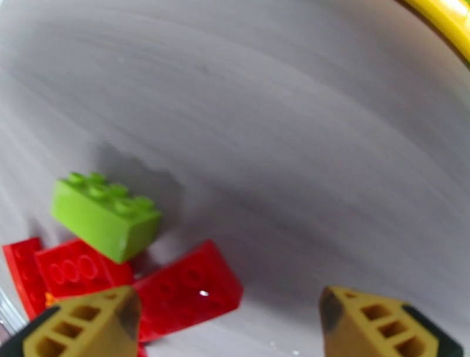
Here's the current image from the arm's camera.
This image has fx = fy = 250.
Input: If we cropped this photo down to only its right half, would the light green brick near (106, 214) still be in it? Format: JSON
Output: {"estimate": "no"}
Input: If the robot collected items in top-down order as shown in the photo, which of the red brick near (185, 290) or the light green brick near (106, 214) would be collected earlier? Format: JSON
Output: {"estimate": "the light green brick"}
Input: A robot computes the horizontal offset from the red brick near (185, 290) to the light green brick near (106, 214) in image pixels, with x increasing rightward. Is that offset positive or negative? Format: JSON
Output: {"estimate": "negative"}
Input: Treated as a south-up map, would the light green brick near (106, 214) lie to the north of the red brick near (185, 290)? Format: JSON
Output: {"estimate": "no"}
